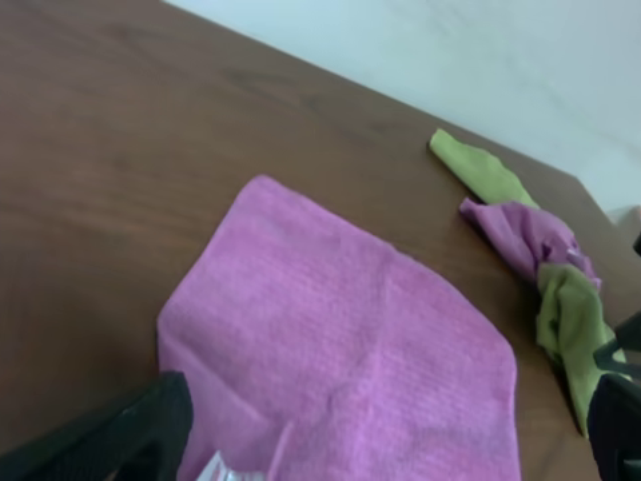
1. Is the lilac cloth at (346, 362) positioned less than 40 centimeters from the arm's fingertips? (Y/N)
Y
